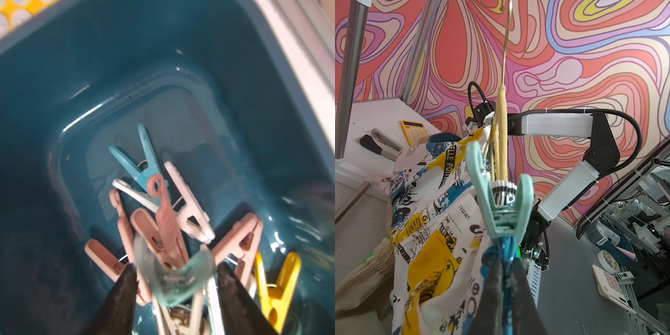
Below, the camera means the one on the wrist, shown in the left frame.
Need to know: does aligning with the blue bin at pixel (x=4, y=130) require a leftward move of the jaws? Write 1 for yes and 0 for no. 1
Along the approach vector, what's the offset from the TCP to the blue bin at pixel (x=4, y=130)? about 0.045 meters
